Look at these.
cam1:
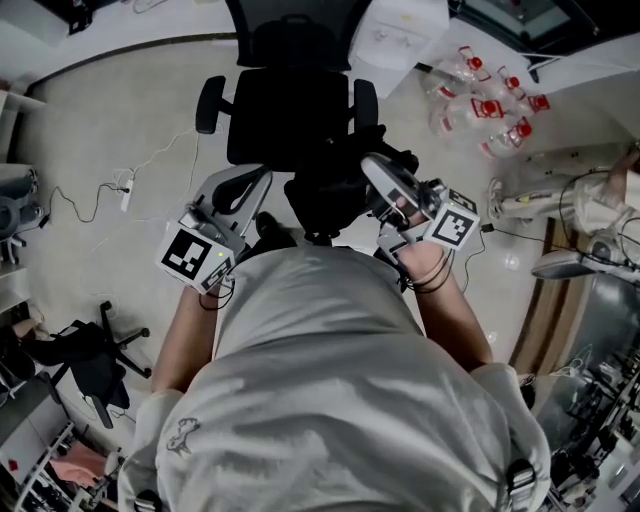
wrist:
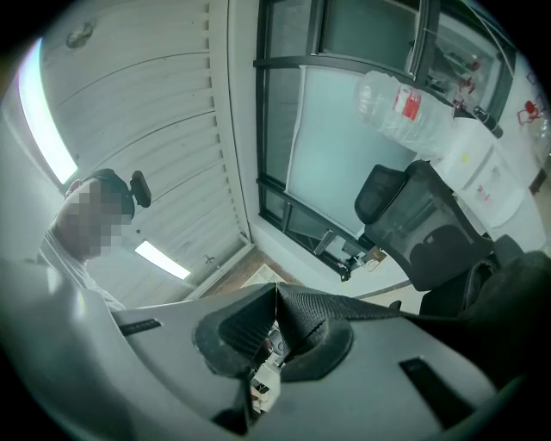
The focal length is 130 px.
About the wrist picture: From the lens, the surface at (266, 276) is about 9.6 ft away.
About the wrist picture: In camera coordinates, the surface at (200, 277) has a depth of 9.3 ft.
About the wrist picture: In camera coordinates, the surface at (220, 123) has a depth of 4.5 ft.
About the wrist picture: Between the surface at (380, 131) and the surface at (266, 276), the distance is 10.3 ft.
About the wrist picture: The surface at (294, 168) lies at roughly 5.5 ft from the camera.
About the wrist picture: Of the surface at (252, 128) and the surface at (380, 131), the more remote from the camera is the surface at (252, 128).
